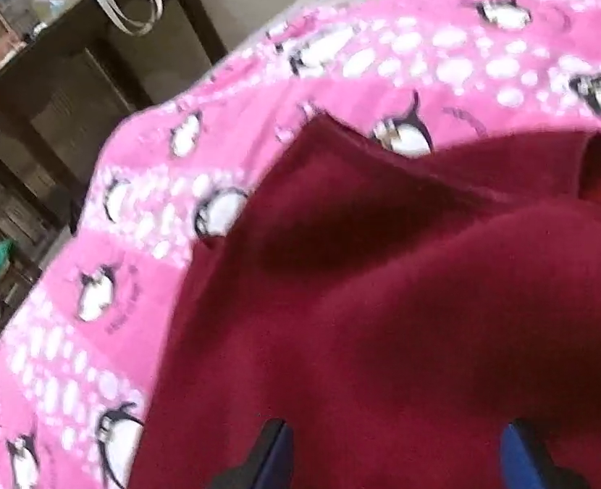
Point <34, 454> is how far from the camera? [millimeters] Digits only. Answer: 247
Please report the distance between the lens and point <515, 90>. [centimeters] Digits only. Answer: 19.1
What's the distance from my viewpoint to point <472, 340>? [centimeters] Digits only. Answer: 11.1
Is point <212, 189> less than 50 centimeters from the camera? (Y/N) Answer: Y
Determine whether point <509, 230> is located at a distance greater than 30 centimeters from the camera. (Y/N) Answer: N
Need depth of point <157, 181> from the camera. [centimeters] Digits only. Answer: 32.5
